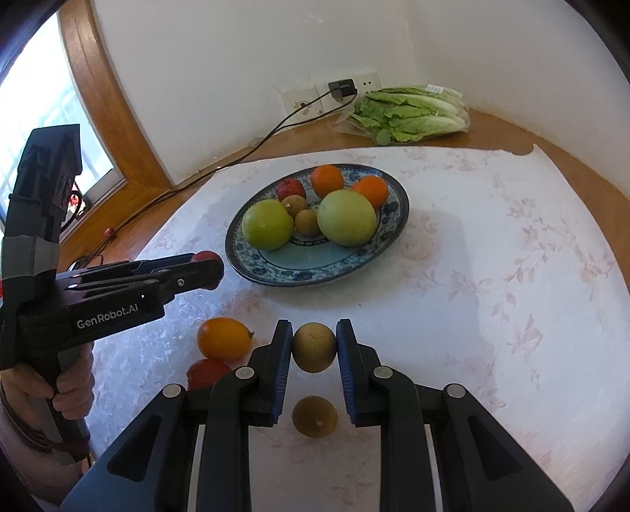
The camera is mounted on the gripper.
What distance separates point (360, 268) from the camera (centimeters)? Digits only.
16.1
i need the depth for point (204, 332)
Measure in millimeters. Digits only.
145
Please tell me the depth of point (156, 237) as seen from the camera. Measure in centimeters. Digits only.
32.7
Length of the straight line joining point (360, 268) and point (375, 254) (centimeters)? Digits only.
1.7
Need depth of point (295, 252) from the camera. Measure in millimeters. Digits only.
209
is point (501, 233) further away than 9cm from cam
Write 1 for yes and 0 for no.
1
